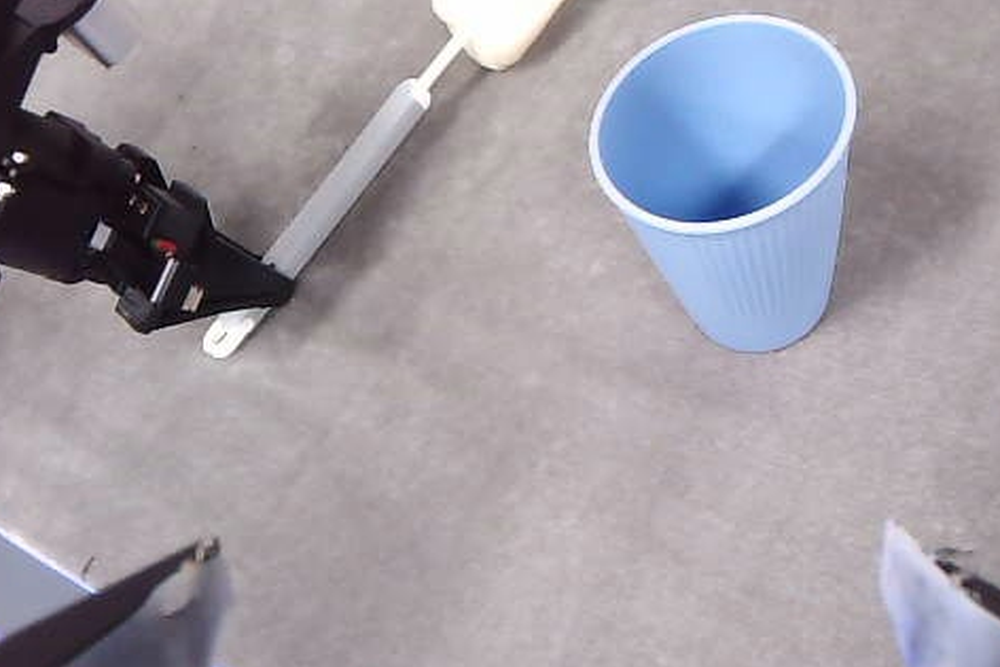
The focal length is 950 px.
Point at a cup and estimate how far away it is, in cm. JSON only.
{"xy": [725, 123], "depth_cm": 34.3}
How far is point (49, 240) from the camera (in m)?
0.361
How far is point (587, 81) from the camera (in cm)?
46.5
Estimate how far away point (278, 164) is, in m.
0.503
